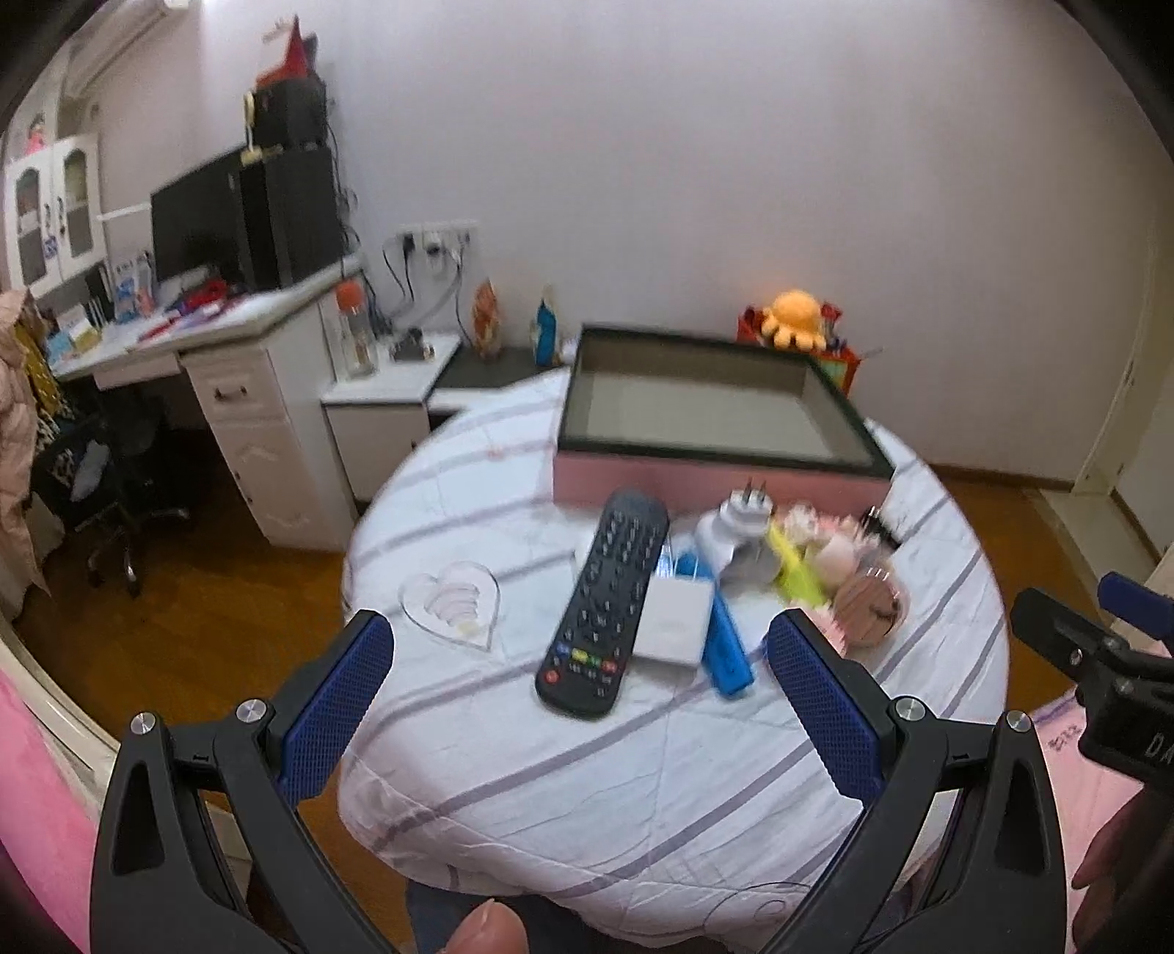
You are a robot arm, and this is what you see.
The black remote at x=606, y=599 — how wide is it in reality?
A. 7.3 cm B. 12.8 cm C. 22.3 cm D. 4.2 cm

D.

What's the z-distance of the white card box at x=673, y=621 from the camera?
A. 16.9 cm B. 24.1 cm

B.

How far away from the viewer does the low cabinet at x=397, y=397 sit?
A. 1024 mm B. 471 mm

A.

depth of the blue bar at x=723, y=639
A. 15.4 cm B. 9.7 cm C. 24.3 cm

C.

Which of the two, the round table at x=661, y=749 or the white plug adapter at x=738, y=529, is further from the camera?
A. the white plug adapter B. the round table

A.

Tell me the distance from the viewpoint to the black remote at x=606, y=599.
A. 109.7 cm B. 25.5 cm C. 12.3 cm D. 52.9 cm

B.

